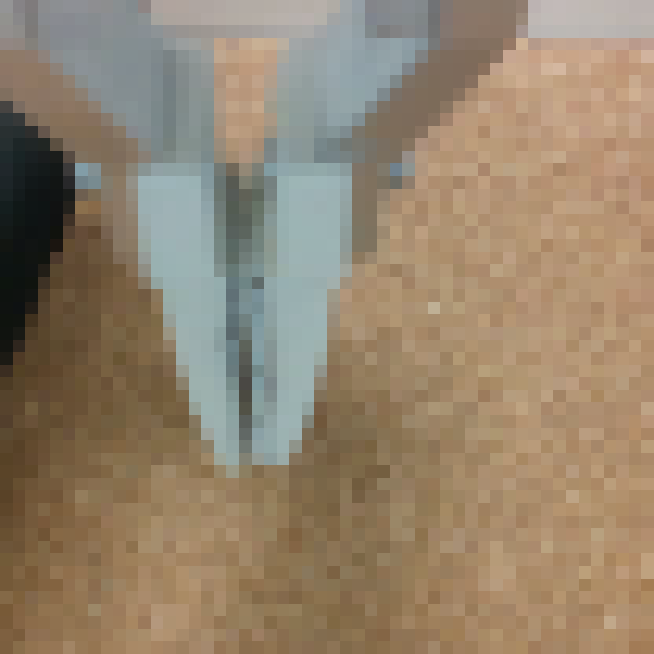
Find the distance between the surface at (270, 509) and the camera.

Depth: 13.6 in.

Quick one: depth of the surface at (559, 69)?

The surface at (559, 69) sits about 17.2 in away.

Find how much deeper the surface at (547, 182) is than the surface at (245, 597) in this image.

Around 3.0 in, I think.

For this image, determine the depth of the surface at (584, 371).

That's 14.3 in.

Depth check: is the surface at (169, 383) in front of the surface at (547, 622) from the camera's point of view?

no

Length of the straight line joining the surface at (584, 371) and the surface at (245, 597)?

Close to 4.4 in.

